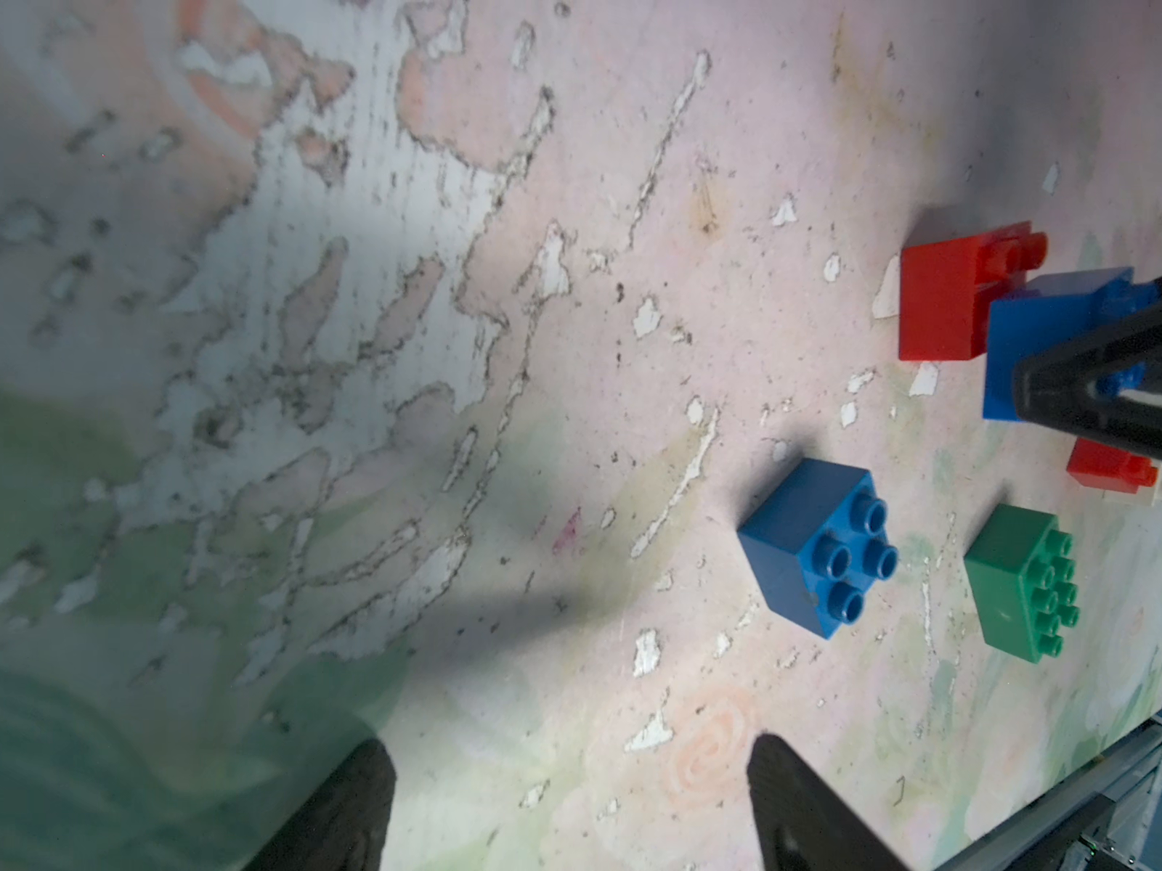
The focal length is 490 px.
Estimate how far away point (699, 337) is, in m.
0.114
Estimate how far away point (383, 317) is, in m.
0.081
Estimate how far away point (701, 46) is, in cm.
10.0
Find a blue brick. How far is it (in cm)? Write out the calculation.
Location: (814, 542)
Opposite edges: (770, 495), (869, 587)
Size in the image = √((869 - 770)² + (587 - 495)²) = 135 px
True size ≈ 3.6 cm
Distance = focal length × true size / size in the image = 490 × 3.6 / 135 = 13.1 cm
